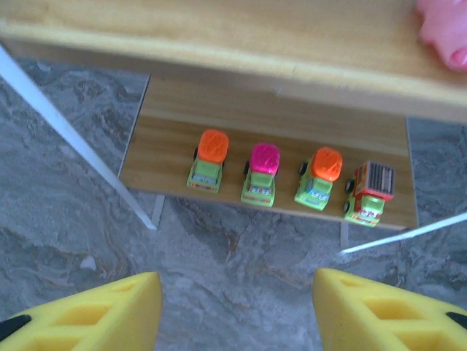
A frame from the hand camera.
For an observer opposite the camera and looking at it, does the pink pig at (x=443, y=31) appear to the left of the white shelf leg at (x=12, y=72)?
yes
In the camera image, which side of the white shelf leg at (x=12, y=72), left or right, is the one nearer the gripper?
right
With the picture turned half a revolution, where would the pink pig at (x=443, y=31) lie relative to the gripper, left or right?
left
